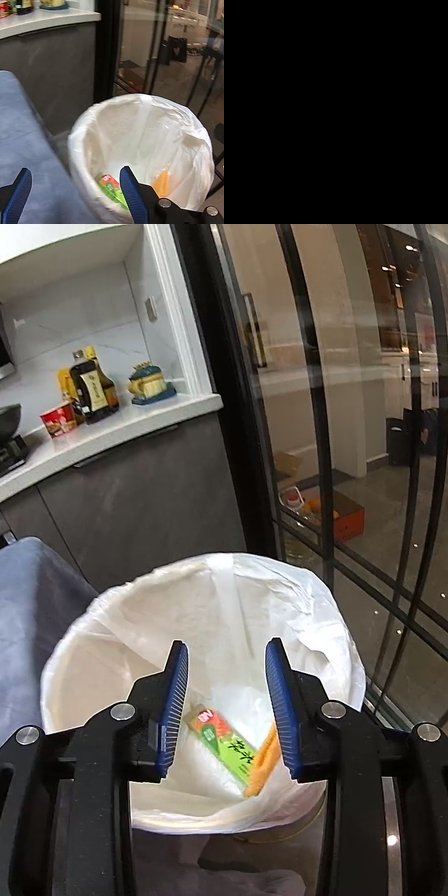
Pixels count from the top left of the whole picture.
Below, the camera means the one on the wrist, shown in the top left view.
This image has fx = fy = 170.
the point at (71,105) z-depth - 105 cm
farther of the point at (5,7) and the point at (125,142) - the point at (5,7)
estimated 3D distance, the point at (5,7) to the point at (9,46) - 42 cm
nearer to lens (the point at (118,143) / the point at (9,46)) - the point at (118,143)
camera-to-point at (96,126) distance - 31 cm
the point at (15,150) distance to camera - 22 cm
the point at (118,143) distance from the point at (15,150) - 25 cm
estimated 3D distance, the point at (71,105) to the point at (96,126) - 78 cm
